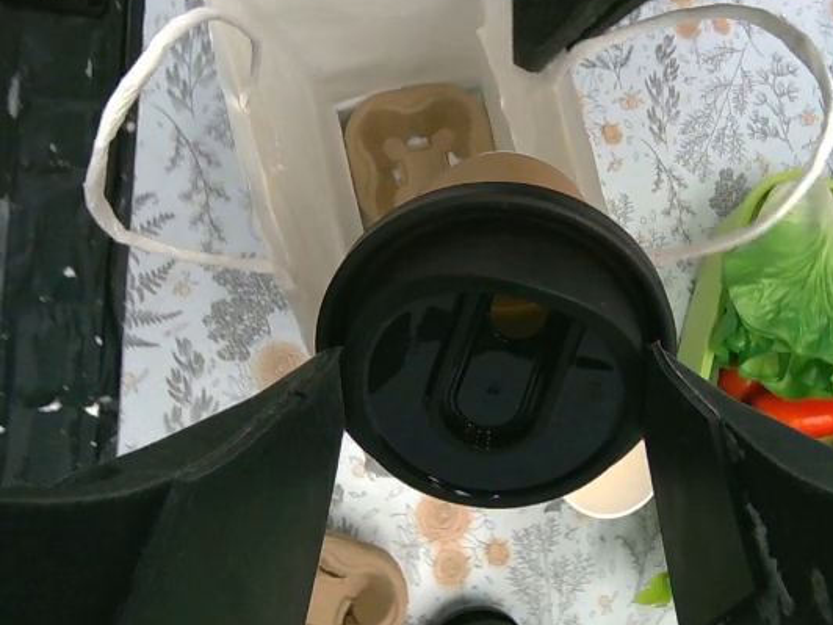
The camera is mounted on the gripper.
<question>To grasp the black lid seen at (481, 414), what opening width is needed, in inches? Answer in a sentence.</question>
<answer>From the image, the width of the black lid seen at (481, 414) is estimated at 3.0 in.</answer>
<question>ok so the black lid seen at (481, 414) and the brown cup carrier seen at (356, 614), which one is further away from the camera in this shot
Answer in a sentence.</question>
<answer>Given the black lid seen at (481, 414) and the brown cup carrier seen at (356, 614), the farther one from the lens is the brown cup carrier.</answer>
